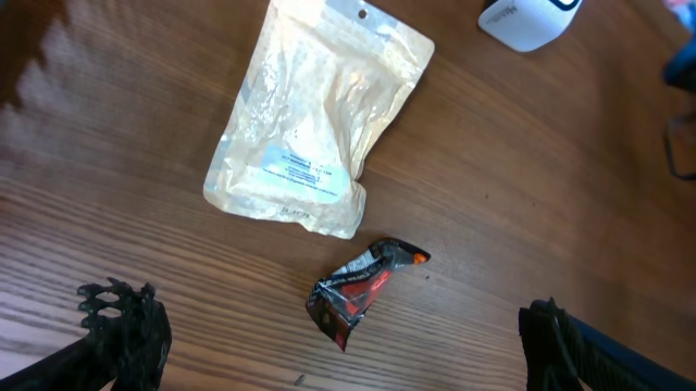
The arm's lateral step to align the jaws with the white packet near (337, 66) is 11 millimeters to the left.
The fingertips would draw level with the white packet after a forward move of 271 millimeters.
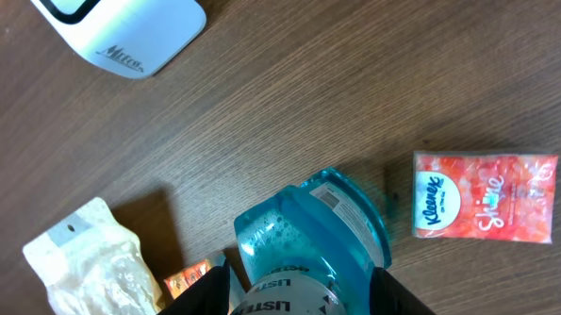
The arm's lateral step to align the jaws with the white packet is 199 millimeters to the left.
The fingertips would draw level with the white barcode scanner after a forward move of 164 millimeters.
